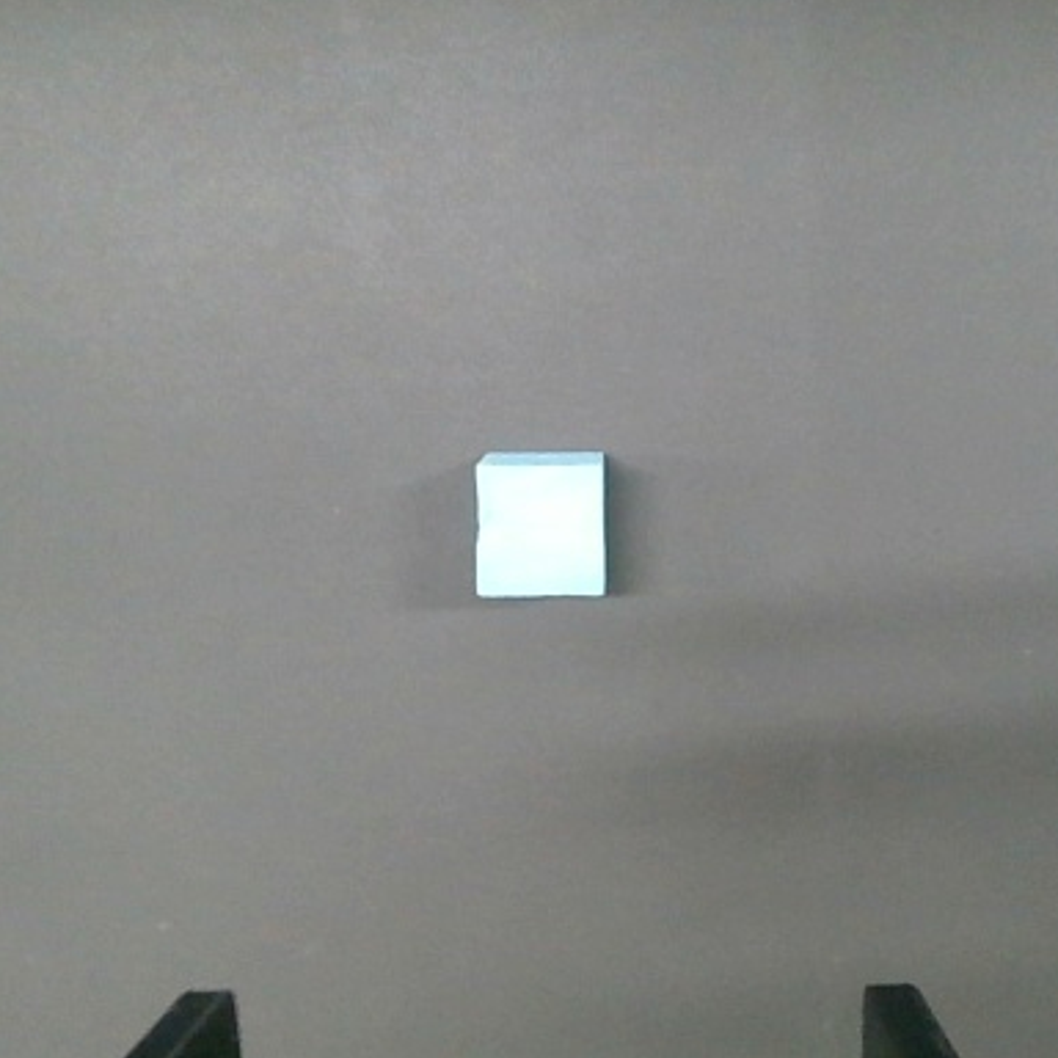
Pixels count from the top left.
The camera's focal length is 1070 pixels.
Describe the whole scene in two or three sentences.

A small, pale blue-white block sits near the middle of a plain grey surface, with soft shadows on either side of it. The dark tips of a gripper's two fingers show at the bottom edge of the photo, one toward the left and one toward the right.

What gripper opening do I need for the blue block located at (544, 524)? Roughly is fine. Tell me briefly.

For the blue block located at (544, 524), the width is 61 millimeters.

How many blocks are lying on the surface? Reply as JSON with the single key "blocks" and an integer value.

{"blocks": 1}

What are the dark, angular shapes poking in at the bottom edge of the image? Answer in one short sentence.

They are the tips of the gripper's fingers.

